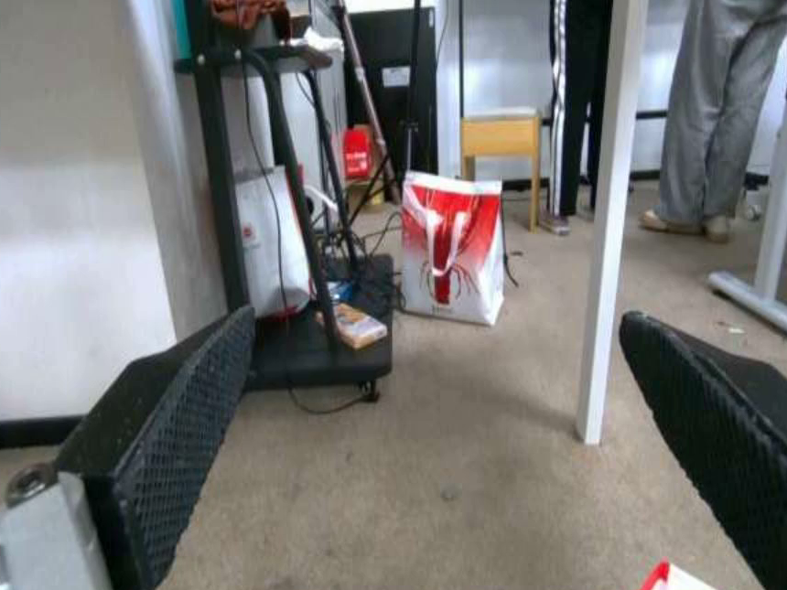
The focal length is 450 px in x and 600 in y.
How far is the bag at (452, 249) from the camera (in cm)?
131.8
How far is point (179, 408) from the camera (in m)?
0.084
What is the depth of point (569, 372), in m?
1.065
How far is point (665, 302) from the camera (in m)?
1.355
